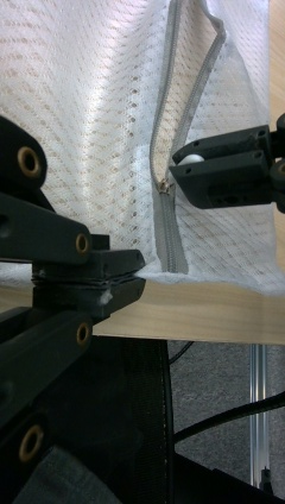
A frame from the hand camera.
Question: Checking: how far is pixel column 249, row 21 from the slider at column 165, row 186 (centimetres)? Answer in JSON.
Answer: {"value_cm": 17.4}

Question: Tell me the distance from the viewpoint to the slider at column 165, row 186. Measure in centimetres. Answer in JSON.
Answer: {"value_cm": 12.8}

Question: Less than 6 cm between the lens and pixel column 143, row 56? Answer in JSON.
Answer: {"value": false}

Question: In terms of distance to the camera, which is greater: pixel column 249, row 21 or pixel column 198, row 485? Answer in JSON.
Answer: {"value": "pixel column 198, row 485"}

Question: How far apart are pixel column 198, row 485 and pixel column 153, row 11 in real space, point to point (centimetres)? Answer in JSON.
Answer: {"value_cm": 37.2}

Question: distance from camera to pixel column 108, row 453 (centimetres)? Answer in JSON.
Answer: {"value_cm": 15.6}

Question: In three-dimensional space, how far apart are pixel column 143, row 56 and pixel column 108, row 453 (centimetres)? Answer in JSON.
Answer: {"value_cm": 22.4}

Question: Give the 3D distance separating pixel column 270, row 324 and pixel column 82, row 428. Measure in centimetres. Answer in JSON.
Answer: {"value_cm": 12.9}

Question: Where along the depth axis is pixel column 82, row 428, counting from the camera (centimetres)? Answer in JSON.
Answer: {"value_cm": 14.7}

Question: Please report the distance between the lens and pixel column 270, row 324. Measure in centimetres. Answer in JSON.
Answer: {"value_cm": 16.2}

